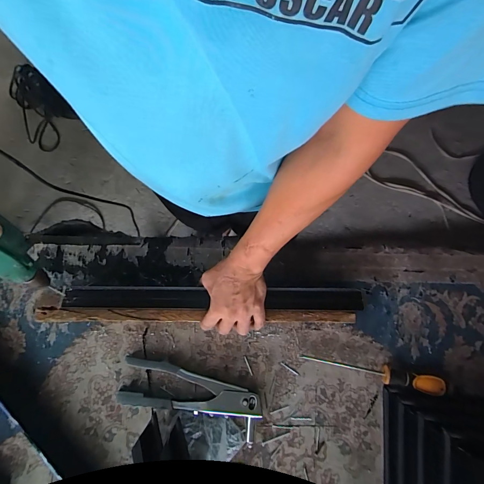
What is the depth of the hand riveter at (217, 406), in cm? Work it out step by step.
Opposite edges: (118, 390), (254, 433)
Physical span across the view ≈ 24.2 cm
Span in pixels = √((254 − 118)² + (433 − 390)²) = 143 px
Focal length ≈ 300 px
Distance from the camera = focal length × physical span ÷ span in pixels = 300 × 24.2 ÷ 143 = 50.8 cm
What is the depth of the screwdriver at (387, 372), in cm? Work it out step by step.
Opposite edges: (300, 355), (446, 388)
Physical span across the view ≈ 25.8 cm
Span in pixels = √((446 − 300)² + (388 − 355)²) = 150 px
Distance from the camera = focal length × physical span ÷ span in pixels = 300 × 25.8 ÷ 150 = 51.6 cm
